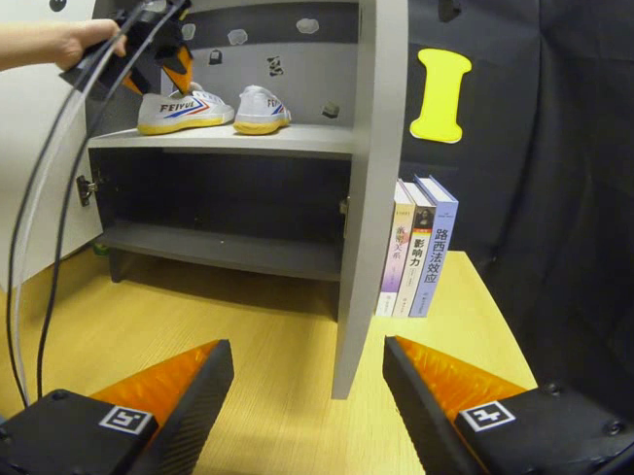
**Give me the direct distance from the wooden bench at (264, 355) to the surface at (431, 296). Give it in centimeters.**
About 30 cm

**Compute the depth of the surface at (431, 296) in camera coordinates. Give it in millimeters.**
About 523 mm

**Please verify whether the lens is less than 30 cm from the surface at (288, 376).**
Nope

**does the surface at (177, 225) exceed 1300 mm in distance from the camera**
Nope

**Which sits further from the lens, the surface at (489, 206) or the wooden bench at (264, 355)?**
The surface at (489, 206)

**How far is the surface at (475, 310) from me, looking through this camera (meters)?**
About 0.55 m

